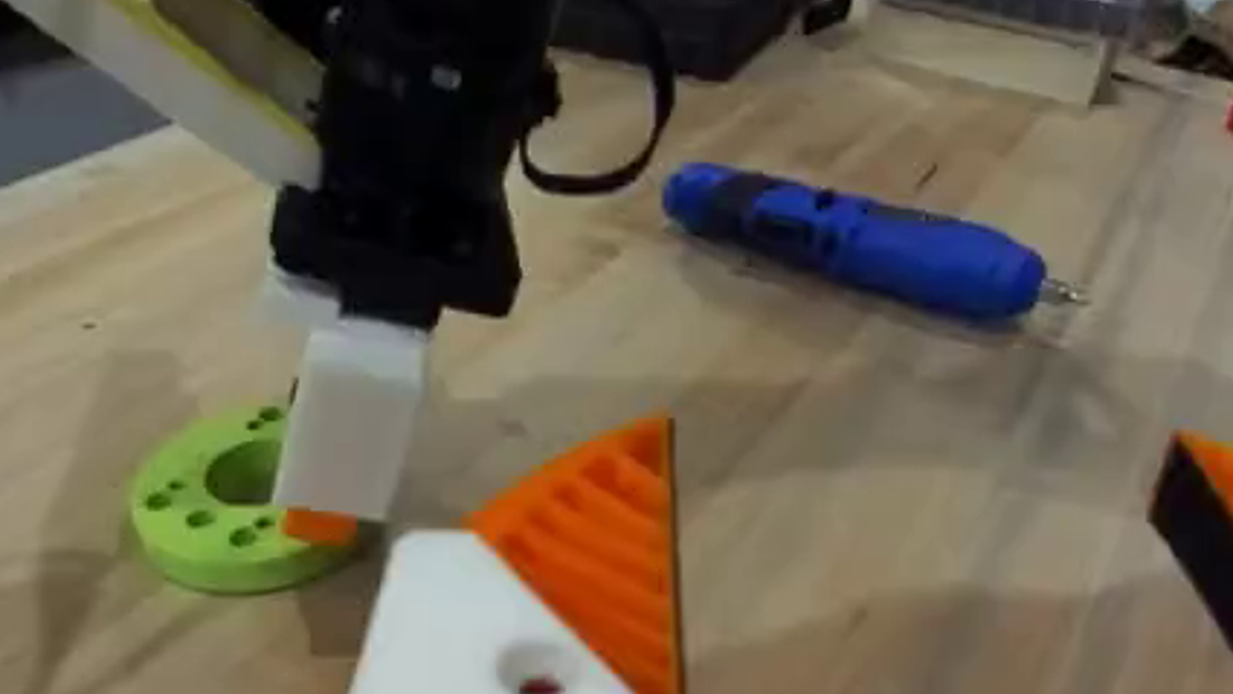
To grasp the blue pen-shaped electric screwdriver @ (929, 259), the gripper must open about 4.3 cm.
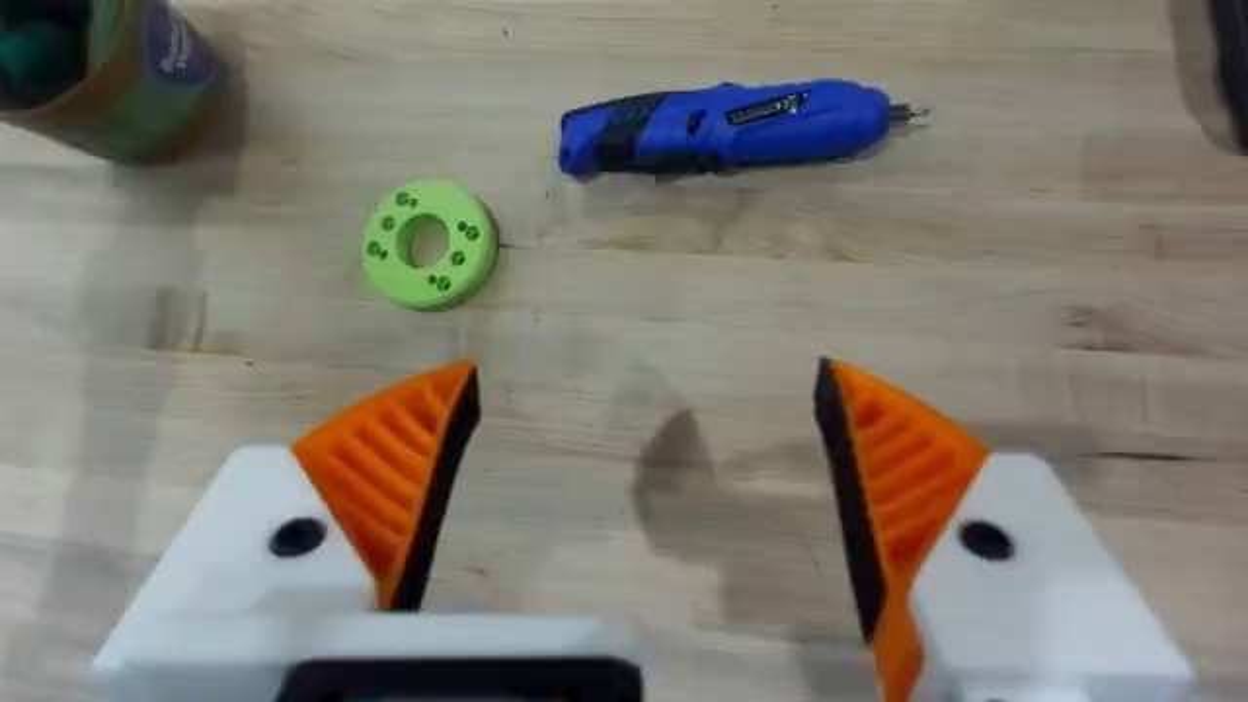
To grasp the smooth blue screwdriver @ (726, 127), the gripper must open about 5.0 cm.
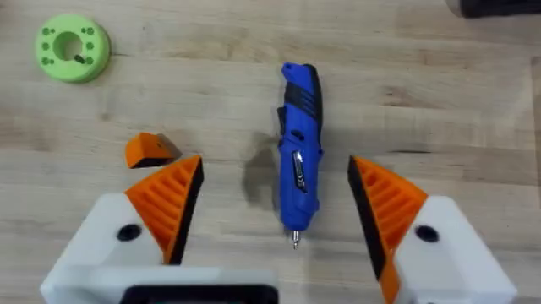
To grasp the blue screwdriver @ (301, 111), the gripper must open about 5.1 cm.
